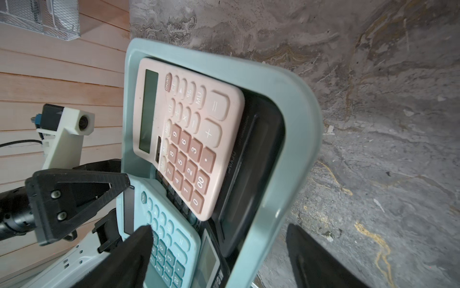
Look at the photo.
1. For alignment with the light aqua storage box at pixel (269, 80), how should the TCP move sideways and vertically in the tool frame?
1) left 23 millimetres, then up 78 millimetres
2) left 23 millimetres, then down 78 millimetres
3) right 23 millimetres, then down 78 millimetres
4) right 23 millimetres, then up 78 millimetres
4
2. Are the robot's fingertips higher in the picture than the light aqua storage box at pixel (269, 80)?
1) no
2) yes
1
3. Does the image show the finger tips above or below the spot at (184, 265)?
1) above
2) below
1
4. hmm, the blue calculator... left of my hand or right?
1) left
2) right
1
